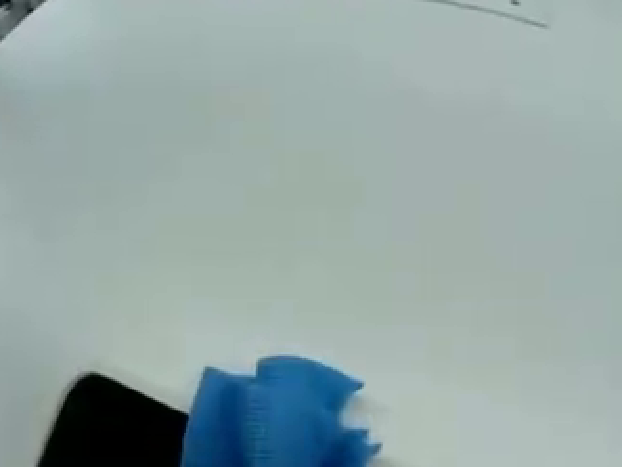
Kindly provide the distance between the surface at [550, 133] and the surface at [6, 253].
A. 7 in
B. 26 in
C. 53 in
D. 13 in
D
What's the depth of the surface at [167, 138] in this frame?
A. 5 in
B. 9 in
B
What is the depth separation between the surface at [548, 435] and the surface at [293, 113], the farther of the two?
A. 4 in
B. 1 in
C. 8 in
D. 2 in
A
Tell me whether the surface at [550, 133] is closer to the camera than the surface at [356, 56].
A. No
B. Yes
B
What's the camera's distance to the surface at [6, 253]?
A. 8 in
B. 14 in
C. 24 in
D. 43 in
A
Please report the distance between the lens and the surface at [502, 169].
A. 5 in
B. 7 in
B
